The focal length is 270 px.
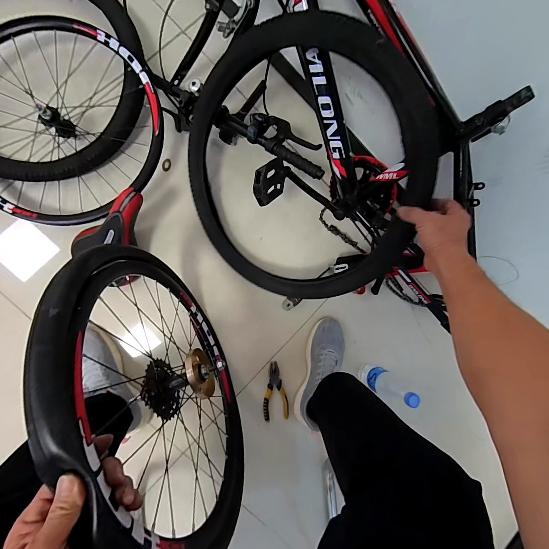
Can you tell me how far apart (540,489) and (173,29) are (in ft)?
3.473

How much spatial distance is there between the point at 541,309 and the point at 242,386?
693 millimetres

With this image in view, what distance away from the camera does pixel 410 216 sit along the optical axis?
1.497ft

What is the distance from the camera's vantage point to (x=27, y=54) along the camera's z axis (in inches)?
25.80

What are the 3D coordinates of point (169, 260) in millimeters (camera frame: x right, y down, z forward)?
(-280, -37, 725)

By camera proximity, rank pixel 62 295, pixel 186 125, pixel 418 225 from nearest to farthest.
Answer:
pixel 62 295
pixel 418 225
pixel 186 125

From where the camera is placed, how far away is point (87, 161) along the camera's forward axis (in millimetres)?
653

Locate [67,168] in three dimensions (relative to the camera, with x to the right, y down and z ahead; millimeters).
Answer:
(-483, -247, 641)

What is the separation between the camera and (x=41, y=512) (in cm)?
24.9

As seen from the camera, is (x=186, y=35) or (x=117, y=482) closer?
(x=117, y=482)

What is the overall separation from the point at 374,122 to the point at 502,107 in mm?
289

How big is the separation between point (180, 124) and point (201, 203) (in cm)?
20.0

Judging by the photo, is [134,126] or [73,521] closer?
[73,521]

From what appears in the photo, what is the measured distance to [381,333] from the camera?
2.495ft

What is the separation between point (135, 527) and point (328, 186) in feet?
2.372

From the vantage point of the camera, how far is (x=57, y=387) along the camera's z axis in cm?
26.7

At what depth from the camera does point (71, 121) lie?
651 mm

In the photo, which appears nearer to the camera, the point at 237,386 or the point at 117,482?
the point at 117,482

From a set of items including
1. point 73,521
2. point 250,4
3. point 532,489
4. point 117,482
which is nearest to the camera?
point 532,489

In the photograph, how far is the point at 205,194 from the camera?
2.250 feet

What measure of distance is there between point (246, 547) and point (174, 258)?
2.687ft

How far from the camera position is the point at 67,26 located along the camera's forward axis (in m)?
0.607

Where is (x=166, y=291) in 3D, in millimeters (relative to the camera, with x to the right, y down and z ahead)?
(-233, 38, 590)
